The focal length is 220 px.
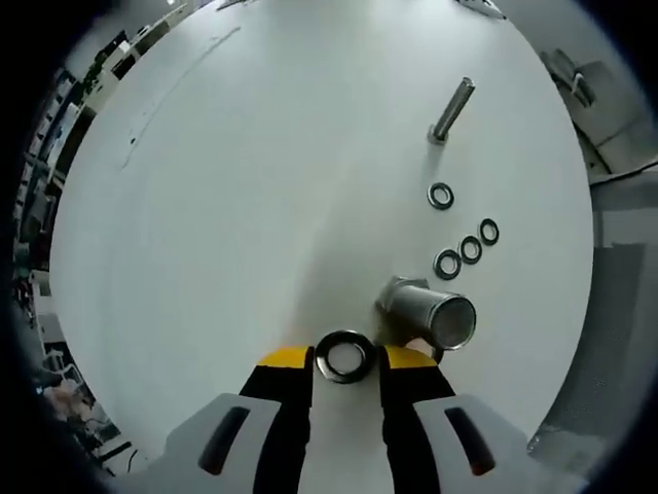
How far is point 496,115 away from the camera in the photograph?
0.465ft

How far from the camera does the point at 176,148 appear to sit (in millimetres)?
144

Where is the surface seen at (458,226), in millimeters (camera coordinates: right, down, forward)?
(76, -16, 130)

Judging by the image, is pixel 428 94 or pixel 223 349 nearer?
pixel 223 349

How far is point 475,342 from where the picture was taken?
4.73 inches

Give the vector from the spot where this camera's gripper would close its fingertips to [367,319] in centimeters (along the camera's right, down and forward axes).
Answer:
(1.7, -1.0, 0.0)

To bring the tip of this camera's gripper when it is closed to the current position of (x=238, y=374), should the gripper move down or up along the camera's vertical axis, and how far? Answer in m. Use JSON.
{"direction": "down", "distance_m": 0.035}

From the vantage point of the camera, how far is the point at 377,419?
0.380 feet

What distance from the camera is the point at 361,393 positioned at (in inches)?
4.68

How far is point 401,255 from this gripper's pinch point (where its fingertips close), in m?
0.061

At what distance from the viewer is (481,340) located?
120 millimetres

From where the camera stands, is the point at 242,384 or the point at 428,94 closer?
the point at 242,384

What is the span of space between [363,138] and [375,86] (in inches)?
2.45

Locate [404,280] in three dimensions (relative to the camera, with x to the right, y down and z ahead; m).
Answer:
(0.034, 0.016, 0.117)

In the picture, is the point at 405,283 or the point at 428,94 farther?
the point at 428,94

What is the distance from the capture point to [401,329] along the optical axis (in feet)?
0.404

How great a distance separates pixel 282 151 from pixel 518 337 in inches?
8.94

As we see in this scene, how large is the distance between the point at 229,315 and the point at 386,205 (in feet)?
0.409

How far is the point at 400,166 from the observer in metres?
0.135

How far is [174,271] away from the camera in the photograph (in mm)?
131

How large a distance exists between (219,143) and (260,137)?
39 mm

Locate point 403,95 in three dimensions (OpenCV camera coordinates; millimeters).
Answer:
(51, -132, 144)

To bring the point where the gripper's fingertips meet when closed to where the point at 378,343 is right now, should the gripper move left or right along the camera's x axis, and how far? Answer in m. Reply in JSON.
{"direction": "right", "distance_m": 0.024}

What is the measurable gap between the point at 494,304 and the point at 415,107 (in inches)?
6.37

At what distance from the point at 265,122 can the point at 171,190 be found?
100 mm
